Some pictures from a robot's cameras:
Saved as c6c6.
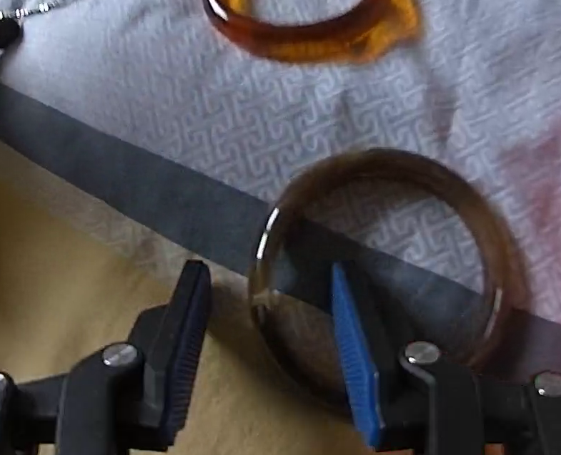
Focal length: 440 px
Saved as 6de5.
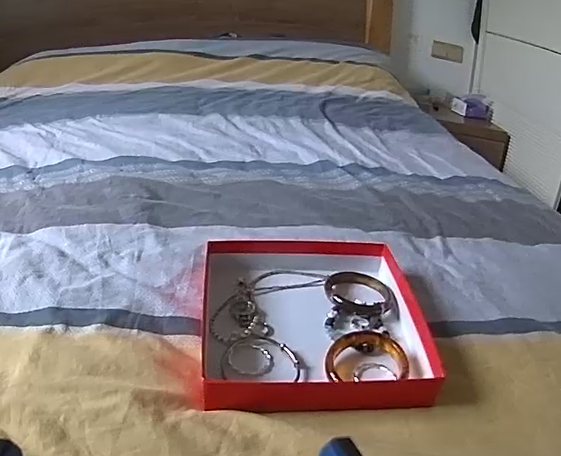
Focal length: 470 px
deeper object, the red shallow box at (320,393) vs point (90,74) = point (90,74)
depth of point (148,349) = 38.9 cm
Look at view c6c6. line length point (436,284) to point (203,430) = 7.7 cm
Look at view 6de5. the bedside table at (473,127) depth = 187.0 cm
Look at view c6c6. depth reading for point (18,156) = 15.4 cm
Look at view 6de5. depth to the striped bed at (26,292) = 43.8 cm
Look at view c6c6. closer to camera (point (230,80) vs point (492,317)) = point (492,317)
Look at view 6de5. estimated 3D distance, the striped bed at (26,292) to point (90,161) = 40.4 cm
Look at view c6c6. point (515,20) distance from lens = 13.6 cm
